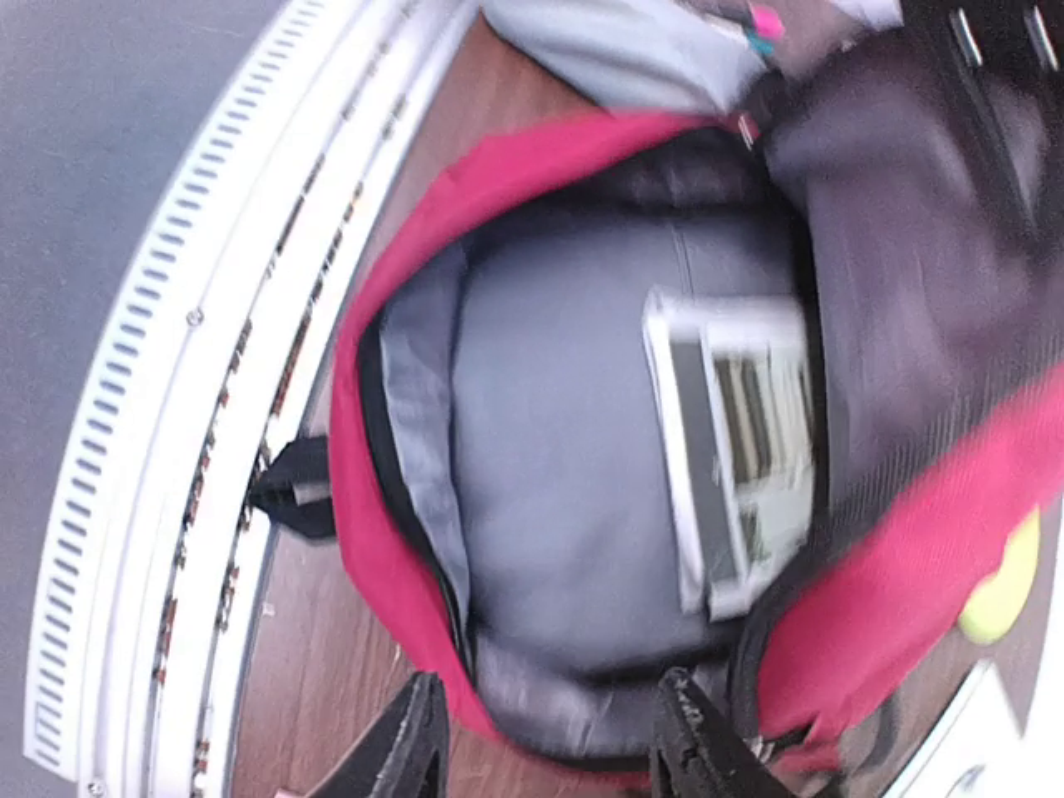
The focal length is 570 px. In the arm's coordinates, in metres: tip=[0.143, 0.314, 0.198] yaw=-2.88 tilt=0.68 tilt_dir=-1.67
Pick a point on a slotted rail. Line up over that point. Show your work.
Slotted rail: pixel (185, 401)
Going straight down, the gripper lands at: (468, 610)
Error right in the image ≈ -0.139 m
Error up in the image ≈ 0.088 m
Image right, in the arm's axes = (cos(yaw), sin(yaw)) = (cos(-2.88), sin(-2.88)) = (-0.966, -0.259)
Image up, in the arm's axes = (-sin(yaw), cos(yaw)) = (0.259, -0.966)
Move = error right · image right + error up · image up = -0.139 · (-0.966, -0.259) + 0.088 · (0.259, -0.966) = (0.157, -0.049) m
Target = tip + move = (0.143, 0.314) + (0.157, -0.049) = (0.300, 0.265) m
Distance to move = √(0.157² + (-0.049)²) = 0.164 m
Lined up before the move (within 0.02 m)? 0.164 ≥ 0.02, so no
